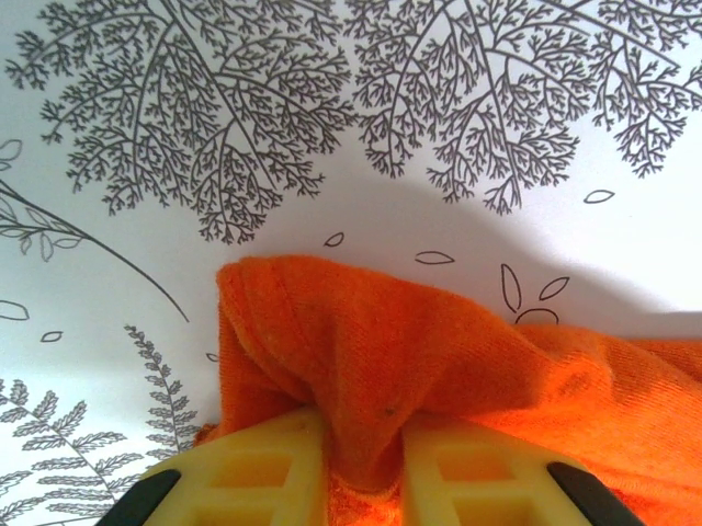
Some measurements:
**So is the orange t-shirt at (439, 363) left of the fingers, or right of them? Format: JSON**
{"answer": "right"}

